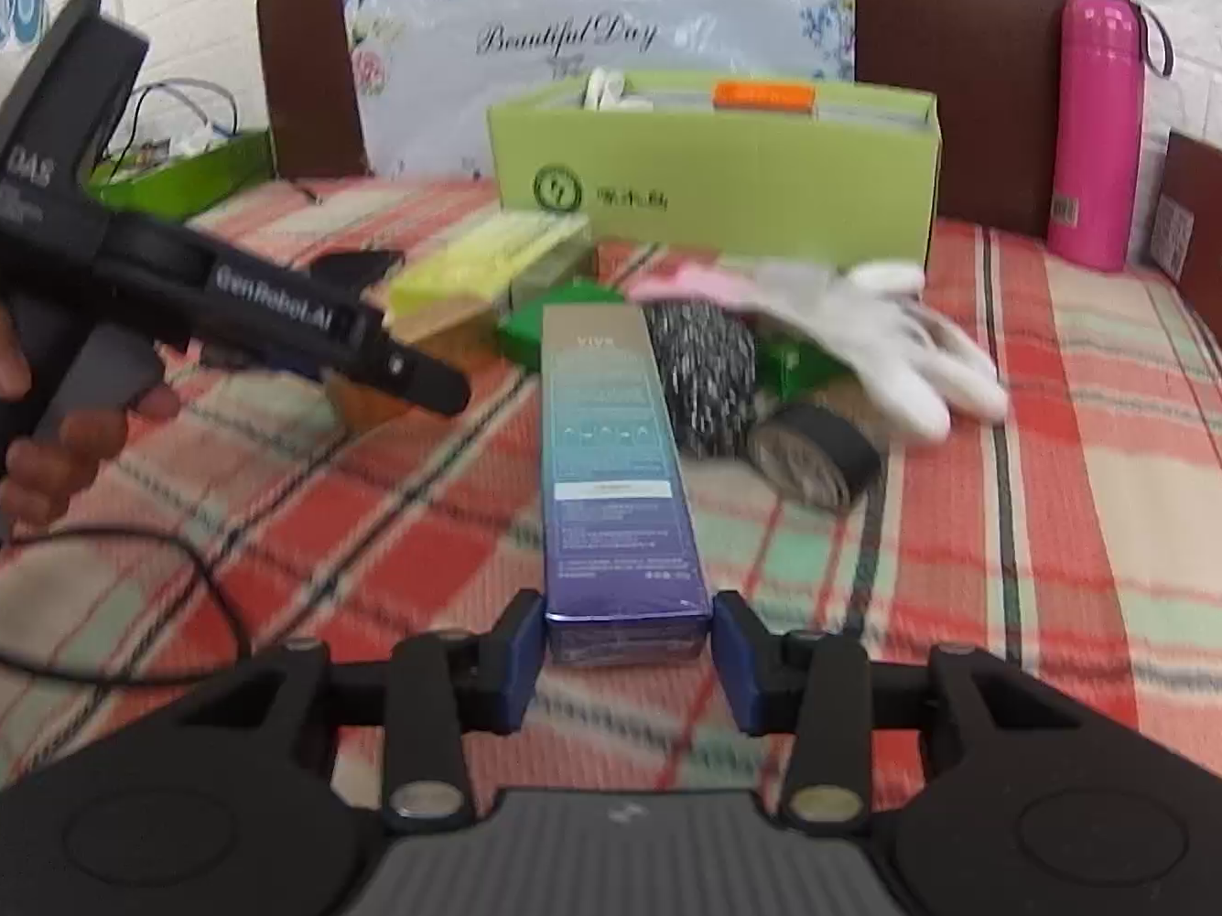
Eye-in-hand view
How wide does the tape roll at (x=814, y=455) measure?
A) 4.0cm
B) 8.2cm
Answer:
A
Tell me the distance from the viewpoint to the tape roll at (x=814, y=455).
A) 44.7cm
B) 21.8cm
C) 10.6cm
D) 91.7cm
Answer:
B
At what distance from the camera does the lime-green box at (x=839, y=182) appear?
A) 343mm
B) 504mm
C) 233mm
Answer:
A
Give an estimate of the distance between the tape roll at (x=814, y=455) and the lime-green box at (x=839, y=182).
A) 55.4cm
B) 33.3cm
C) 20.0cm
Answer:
C
